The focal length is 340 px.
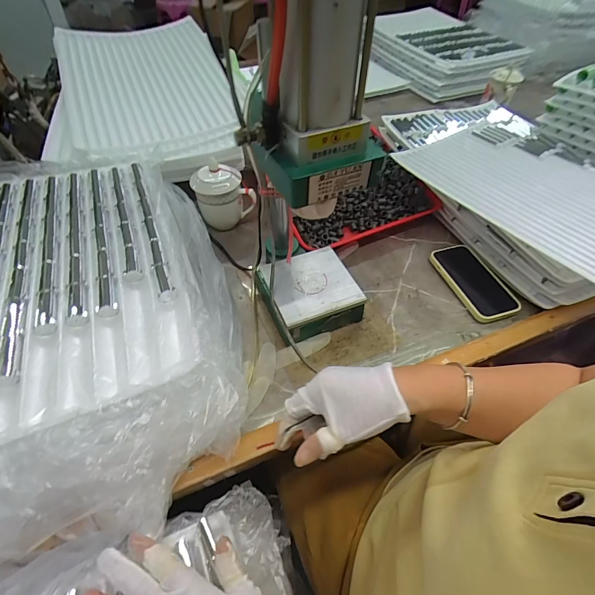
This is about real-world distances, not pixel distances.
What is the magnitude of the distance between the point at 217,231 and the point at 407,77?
0.847 metres

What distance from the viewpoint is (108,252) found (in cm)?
41.7

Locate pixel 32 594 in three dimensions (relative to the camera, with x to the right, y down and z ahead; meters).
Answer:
(-0.208, 0.233, 0.264)

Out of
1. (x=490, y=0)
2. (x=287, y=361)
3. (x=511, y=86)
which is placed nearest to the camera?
(x=287, y=361)

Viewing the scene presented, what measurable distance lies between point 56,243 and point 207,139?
0.317 meters

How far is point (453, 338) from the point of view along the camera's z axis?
0.489 m

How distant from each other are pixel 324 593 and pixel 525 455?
0.338 meters

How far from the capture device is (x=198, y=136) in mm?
604

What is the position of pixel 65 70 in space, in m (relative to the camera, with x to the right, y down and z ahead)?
(-0.478, -0.466, 0.692)

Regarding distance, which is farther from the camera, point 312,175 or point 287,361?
point 287,361

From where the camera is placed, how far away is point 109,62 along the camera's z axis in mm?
738

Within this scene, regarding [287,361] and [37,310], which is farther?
[287,361]

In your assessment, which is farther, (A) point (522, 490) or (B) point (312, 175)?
(B) point (312, 175)

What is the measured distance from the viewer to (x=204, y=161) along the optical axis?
0.590 meters

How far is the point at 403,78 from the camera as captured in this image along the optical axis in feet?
3.425

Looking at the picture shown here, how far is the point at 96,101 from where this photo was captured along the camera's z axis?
63.5cm

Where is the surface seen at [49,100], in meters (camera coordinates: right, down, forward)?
(-0.548, -0.435, 0.744)

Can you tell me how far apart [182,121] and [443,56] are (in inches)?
32.97

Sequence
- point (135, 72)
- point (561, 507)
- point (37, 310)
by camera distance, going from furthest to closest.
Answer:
point (135, 72) > point (37, 310) > point (561, 507)

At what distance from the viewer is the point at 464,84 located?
1.001 metres

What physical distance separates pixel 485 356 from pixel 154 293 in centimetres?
42.5

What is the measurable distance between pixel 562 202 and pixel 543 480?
2.222 ft

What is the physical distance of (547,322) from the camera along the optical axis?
0.486 m
